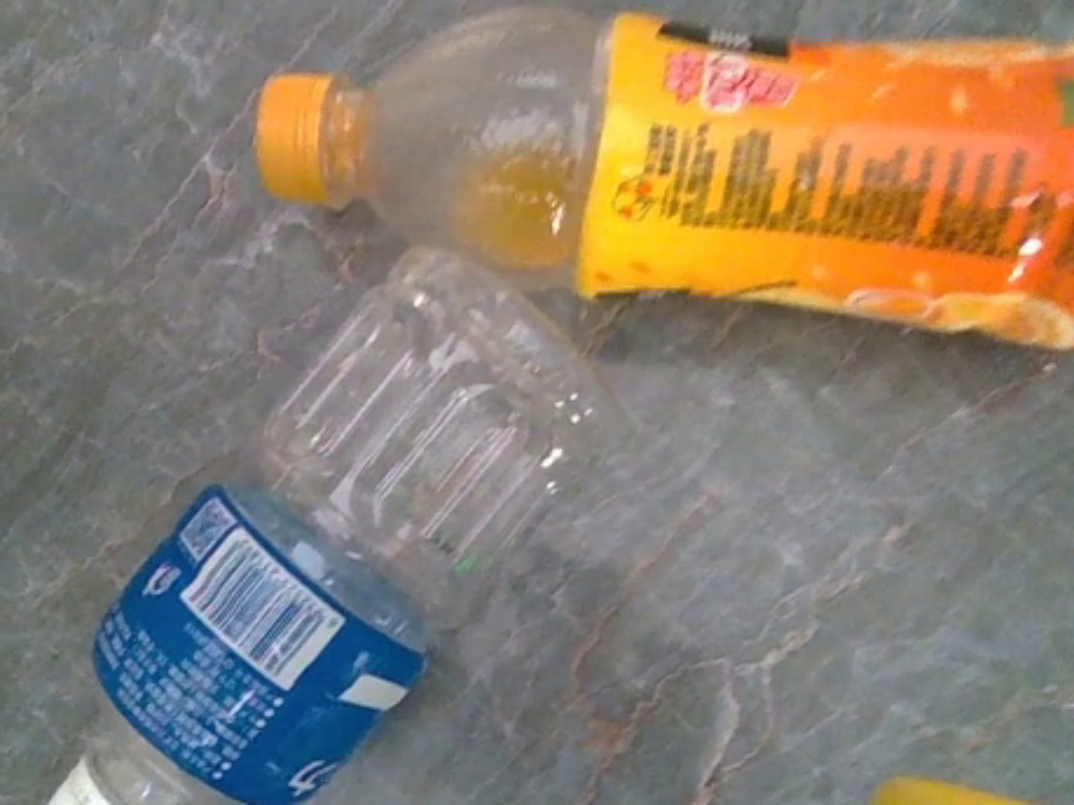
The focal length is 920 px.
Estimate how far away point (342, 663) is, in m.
0.185
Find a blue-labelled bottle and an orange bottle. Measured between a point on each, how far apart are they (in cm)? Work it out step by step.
Blue-labelled bottle: pixel (340, 541), depth ≈ 19.0 cm
Orange bottle: pixel (918, 183), depth ≈ 17.6 cm
Difference across the image ≈ 13.3 cm
Depth difference = 19.0 - 17.6 = 1.4 cm
Distance = √(difference across the image² + depth difference²) = √(13.3² + 1.4²) = 13.4 cm
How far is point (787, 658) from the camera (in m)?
0.223
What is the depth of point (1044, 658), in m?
0.213
